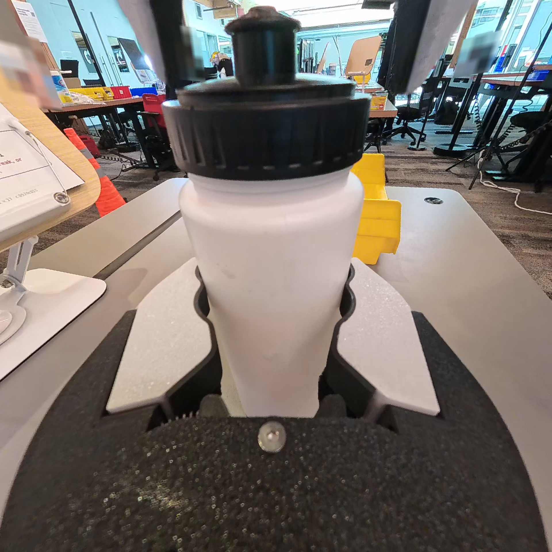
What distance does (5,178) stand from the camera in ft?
0.710

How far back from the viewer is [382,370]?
6.7 centimetres

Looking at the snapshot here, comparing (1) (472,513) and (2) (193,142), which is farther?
(2) (193,142)

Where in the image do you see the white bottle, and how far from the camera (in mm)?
(271, 269), 75 mm

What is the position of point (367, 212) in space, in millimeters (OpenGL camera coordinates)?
(111, 77, -279)

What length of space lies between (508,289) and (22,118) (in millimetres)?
589

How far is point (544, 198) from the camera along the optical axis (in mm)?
1955

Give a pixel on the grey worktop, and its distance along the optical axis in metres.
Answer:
(448,269), 0.323 metres

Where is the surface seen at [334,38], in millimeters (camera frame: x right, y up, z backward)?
(825, 3363, -3282)

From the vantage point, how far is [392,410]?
58mm

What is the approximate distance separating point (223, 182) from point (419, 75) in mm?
62

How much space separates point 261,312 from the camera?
89 millimetres

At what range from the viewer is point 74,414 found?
0.185 ft

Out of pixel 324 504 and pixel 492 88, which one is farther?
pixel 492 88

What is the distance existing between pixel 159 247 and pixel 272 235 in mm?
394

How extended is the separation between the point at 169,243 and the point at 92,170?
0.487 feet

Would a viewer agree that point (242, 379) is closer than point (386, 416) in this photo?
No

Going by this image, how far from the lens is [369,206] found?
27.4cm

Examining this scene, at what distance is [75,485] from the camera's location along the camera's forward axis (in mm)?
45
